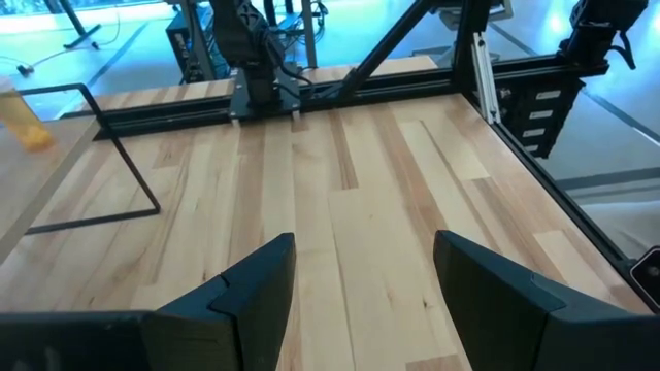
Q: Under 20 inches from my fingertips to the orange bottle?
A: yep
